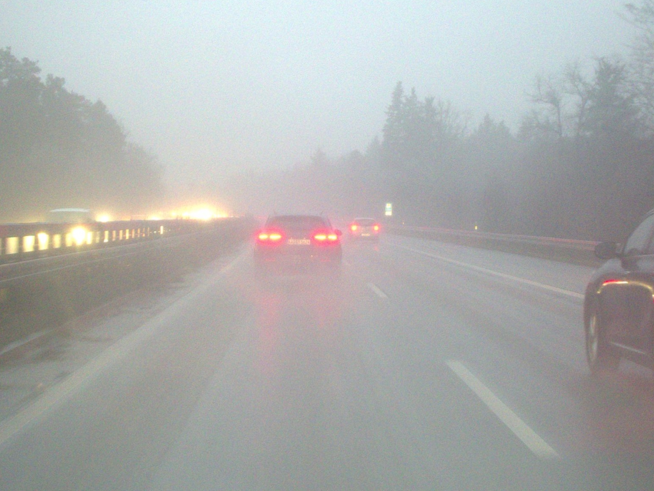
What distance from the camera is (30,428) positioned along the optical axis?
34.6 ft

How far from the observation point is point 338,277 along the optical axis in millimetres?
29598

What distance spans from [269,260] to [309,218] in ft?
3.81

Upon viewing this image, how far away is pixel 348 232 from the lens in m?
29.5

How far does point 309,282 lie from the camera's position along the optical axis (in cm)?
2948

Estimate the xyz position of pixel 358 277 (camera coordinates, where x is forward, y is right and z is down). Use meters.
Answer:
(29.62, 0.64, 0.65)

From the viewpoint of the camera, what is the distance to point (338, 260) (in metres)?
29.6

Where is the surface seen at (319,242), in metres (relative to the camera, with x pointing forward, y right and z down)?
(29.57, -0.15, -0.05)

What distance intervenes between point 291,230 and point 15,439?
19.8 m

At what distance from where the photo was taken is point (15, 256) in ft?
69.3

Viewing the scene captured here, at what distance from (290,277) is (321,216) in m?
1.40

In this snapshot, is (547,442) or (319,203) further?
(319,203)

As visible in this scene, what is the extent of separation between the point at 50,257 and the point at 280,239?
6754 mm

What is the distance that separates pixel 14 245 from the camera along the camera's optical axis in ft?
69.1

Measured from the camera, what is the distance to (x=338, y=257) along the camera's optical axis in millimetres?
29557

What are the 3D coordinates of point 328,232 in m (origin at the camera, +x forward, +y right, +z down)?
(29.60, 0.04, -0.25)

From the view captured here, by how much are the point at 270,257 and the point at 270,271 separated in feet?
0.96

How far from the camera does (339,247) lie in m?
29.6

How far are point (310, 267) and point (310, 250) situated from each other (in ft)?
1.12

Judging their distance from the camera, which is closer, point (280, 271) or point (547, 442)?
point (547, 442)
